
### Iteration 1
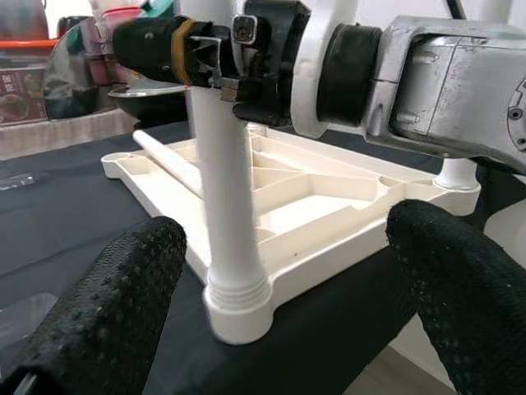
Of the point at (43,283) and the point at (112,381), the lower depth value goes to the point at (112,381).
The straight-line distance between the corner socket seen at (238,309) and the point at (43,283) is 23.1cm.

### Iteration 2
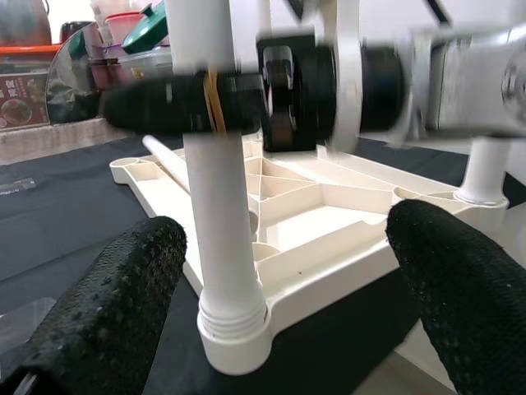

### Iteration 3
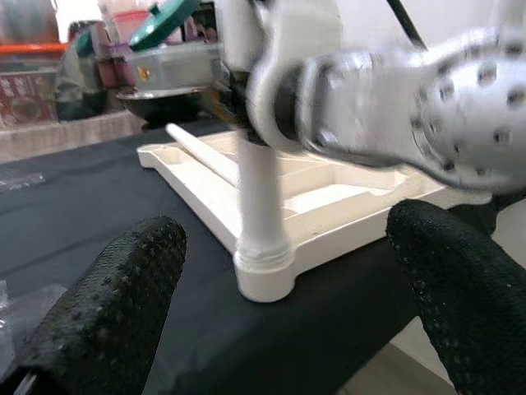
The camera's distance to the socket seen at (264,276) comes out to 28.3cm.
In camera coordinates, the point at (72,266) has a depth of 37.3cm.
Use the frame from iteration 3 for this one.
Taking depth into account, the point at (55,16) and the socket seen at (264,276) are 140.4cm apart.

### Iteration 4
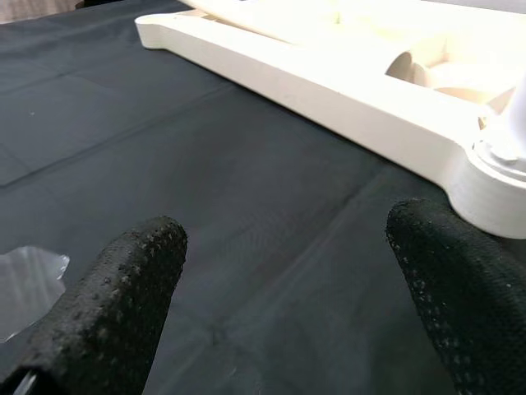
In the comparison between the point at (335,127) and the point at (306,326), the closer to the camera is the point at (306,326).
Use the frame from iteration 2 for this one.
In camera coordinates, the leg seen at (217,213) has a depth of 21.3cm.
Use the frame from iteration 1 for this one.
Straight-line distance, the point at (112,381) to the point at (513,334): 7.5cm.
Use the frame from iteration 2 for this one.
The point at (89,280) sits 6.5cm from the camera.
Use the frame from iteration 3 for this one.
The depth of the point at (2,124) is 115.4cm.
